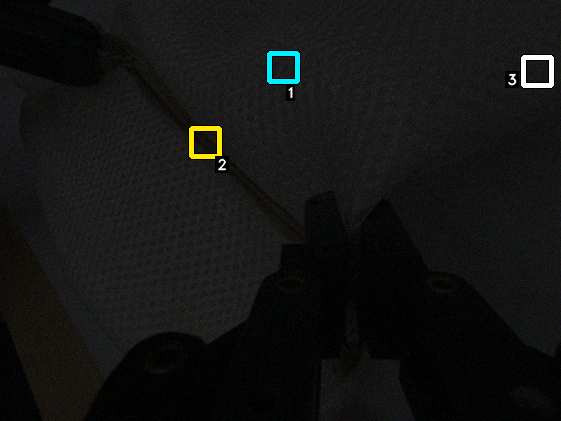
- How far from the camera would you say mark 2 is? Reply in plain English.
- Its depth is about 15.6cm.
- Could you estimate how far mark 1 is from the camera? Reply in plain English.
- It's about 12.1cm away.
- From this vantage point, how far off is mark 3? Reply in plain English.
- It's roughly 9.4cm from the lens.
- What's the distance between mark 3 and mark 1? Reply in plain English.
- Close to 7.2cm.
